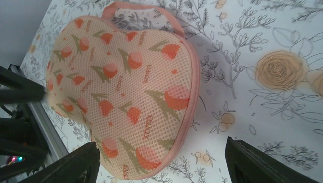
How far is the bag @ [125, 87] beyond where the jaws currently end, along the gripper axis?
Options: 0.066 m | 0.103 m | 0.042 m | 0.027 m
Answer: 0.103 m
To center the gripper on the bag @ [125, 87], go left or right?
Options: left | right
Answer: left
